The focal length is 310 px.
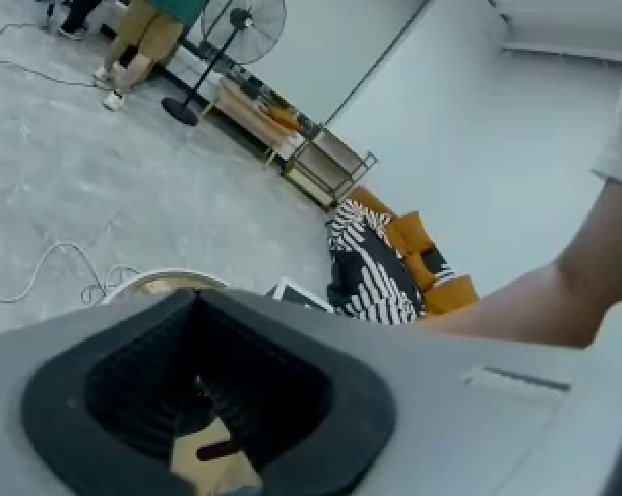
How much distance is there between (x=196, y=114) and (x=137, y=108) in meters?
0.817

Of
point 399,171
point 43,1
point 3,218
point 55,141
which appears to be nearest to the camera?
point 3,218

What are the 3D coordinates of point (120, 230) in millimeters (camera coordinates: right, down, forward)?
(-822, -33, 1202)

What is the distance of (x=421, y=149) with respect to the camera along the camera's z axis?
3.646m

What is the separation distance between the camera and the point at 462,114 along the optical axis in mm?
3470

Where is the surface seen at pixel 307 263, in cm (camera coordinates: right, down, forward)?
(-2.1, 11.5, 246.3)

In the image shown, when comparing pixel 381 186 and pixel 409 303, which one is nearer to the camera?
pixel 409 303

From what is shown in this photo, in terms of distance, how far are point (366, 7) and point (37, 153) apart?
3.506 meters

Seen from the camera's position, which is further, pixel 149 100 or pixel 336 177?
pixel 336 177

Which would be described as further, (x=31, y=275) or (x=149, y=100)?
(x=149, y=100)

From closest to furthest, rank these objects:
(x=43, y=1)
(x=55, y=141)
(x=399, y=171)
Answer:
1. (x=55, y=141)
2. (x=43, y=1)
3. (x=399, y=171)

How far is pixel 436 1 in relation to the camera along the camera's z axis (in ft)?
9.049

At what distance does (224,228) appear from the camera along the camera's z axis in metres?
1.888

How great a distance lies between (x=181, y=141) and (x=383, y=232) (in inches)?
76.84

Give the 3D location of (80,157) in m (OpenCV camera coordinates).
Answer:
(-1.144, -0.398, 1.204)

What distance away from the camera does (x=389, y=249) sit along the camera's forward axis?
278.0 centimetres

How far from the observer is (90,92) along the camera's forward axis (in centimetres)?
154.6

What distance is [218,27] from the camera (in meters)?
2.121

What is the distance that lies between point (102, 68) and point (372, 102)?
288.6cm

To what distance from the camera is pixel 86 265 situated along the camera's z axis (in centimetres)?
97.9

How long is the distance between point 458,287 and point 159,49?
9.110 feet

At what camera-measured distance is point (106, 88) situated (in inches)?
68.64

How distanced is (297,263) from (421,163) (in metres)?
2.245
